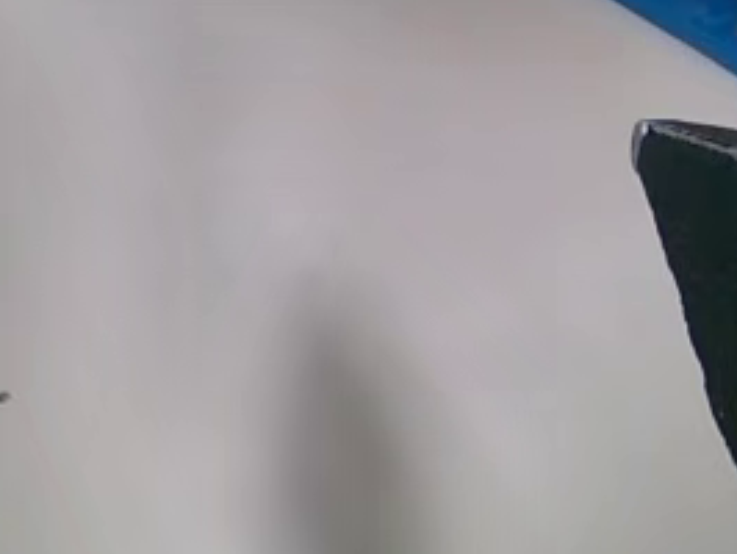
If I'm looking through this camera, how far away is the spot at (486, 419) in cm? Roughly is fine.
It's about 19 cm away.
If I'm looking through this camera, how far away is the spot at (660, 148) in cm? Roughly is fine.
It's about 11 cm away.
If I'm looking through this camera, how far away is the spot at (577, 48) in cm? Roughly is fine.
It's about 25 cm away.
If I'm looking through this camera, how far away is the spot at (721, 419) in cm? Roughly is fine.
It's about 10 cm away.
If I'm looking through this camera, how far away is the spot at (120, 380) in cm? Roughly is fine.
It's about 19 cm away.
